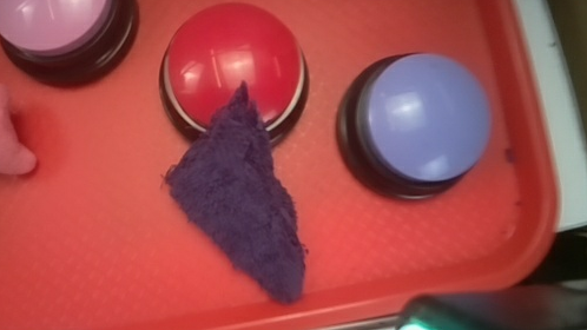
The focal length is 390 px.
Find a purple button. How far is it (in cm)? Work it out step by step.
Position in the image: (426, 119)
Edge pixels: (380, 73), (472, 165)
Apparent size = sqrt((472 - 380)^2 + (165 - 73)^2) = 130 px
Actual size ≈ 7.3 cm
Distance = focal length * actual size / apparent size = 390 * 7.3 / 130 = 21.9 cm
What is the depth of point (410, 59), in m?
0.211
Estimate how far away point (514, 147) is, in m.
0.247
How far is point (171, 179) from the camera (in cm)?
21.8
